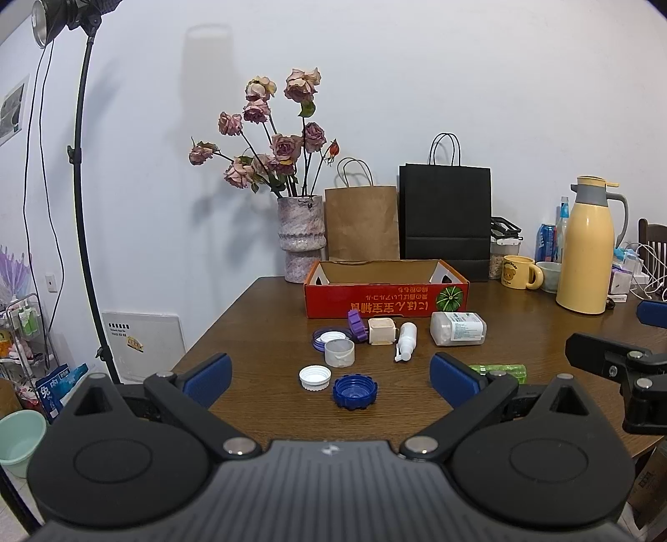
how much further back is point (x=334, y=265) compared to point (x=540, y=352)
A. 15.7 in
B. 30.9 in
A. 15.7 in
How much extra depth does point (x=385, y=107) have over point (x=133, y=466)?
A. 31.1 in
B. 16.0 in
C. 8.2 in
A. 31.1 in
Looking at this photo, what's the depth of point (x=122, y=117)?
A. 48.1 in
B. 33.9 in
B. 33.9 in
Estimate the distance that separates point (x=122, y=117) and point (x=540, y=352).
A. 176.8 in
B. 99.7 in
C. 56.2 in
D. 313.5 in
C. 56.2 in
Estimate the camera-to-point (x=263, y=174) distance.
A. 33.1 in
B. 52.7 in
A. 33.1 in
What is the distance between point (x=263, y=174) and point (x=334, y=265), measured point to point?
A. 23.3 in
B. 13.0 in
B. 13.0 in
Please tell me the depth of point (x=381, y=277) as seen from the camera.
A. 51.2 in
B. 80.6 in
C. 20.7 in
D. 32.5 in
D. 32.5 in
